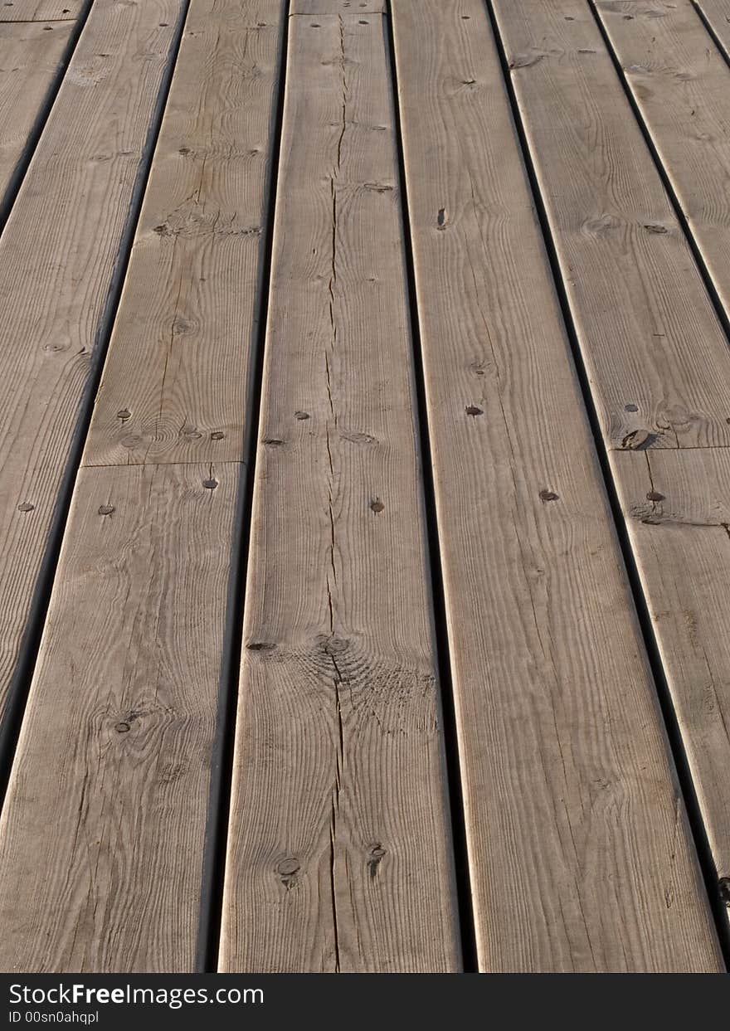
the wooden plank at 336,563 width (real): 15.4 centimeters
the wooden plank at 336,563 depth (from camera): 163.7 centimeters
